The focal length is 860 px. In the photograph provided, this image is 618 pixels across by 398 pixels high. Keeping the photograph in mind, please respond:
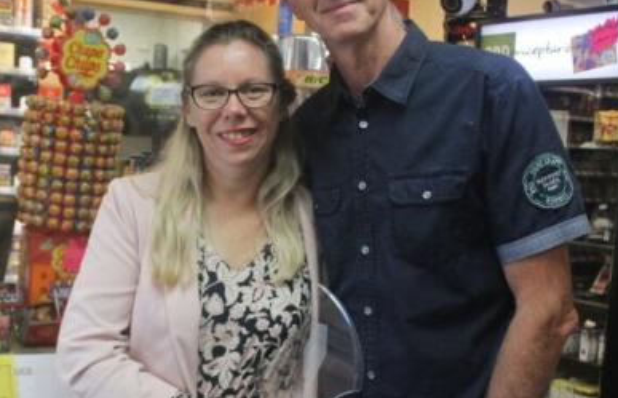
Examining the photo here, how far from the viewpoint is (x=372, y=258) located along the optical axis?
5.26ft

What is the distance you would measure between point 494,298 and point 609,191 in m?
2.78

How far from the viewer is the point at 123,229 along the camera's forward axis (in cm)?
158

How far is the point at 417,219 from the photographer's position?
5.13 ft

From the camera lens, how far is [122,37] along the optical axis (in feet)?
12.6

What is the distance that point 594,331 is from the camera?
4.01 m

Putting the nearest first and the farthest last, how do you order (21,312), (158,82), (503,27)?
(21,312)
(158,82)
(503,27)

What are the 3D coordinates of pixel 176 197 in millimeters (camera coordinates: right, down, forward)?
(-250, -3, 1608)

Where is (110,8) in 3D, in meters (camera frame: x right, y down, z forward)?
(-0.95, -0.92, 4.11)

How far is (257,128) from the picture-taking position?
1.59m

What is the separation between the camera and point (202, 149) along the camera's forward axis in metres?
1.67

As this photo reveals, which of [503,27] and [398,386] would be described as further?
[503,27]

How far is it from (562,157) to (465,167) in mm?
163

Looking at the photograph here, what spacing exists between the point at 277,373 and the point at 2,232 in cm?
107

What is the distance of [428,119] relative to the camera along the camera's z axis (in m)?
1.58

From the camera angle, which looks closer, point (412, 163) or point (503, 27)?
point (412, 163)

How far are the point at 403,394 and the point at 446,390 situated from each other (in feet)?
0.26

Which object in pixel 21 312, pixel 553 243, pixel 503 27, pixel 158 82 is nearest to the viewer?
pixel 553 243

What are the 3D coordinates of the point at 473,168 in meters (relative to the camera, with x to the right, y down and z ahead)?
(0.28, -0.05, 1.54)

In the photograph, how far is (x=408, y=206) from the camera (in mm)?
1569

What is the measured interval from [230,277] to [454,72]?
55 centimetres

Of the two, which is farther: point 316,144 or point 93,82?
point 93,82

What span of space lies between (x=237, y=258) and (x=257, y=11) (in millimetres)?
2190
